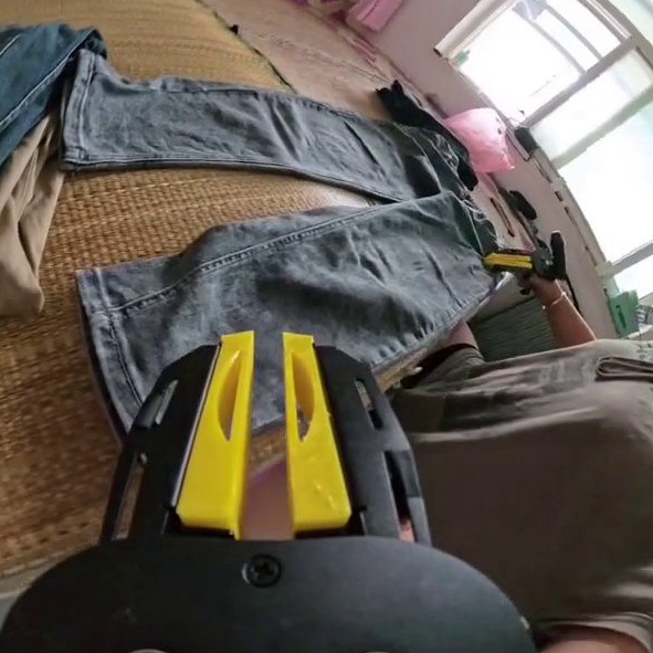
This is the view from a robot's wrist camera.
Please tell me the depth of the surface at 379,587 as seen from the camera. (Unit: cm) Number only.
4.4
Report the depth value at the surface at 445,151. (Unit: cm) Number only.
95.0
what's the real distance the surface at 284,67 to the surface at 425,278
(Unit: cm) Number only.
69.9
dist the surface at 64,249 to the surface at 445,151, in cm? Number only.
112.0
